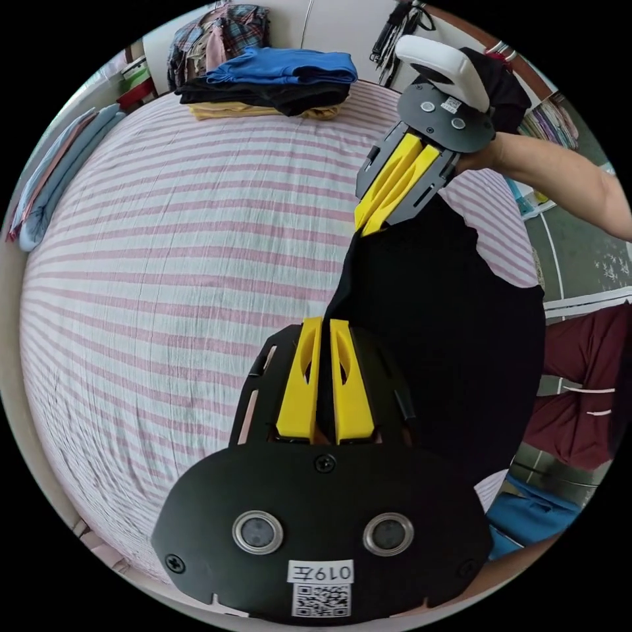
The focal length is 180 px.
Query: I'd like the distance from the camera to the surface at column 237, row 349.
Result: ~6.5 in
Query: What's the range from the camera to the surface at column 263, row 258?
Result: ~7.0 in
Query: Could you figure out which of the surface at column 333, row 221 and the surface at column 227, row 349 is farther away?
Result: The surface at column 333, row 221
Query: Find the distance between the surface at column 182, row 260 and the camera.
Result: ~6.5 in
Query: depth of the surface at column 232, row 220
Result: ~7.0 in
